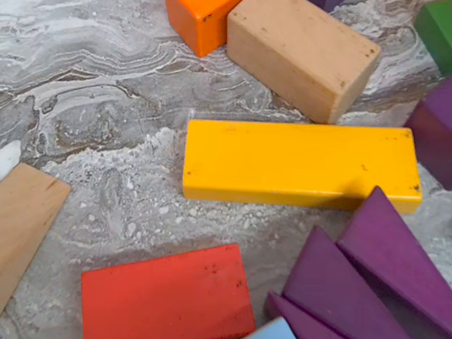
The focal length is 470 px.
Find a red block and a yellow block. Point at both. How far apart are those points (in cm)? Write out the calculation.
Red block: at (155, 305), depth ≈ 16.5 cm
Yellow block: at (298, 164), depth ≈ 18.4 cm
Offset across the image ≈ 7.2 cm
Depth offset = 18.4 - 16.5 = 1.9 cm
Straight-line distance = √(offset across the image² + depth offset²) = √(7.2² + 1.9²) = 7.4 cm
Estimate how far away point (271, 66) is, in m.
0.205
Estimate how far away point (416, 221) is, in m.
0.184
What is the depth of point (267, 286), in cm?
17.8
